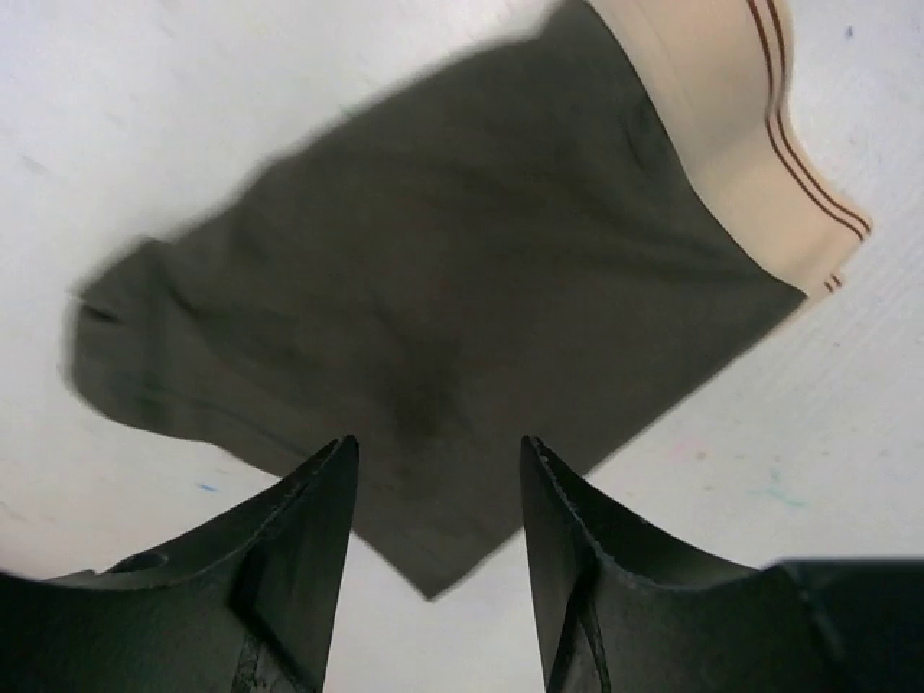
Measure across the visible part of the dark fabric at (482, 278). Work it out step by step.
Actual size ~ 19.3 cm
Endpoints: (240, 455), (669, 143)
Apparent size = sqrt((669 - 240)**2 + (455 - 143)**2) = 530 px
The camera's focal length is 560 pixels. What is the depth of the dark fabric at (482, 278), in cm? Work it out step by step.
Distance from the camera = focal length * actual size / apparent size = 560 * 19.3 / 530 = 20.4 cm
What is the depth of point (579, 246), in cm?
19.2
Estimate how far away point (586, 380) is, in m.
0.206
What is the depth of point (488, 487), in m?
0.223
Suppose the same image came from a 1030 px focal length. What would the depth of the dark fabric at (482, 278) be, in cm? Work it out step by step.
Distance from the camera = focal length * actual size / apparent size = 1030 * 19.3 / 530 = 37.5 cm
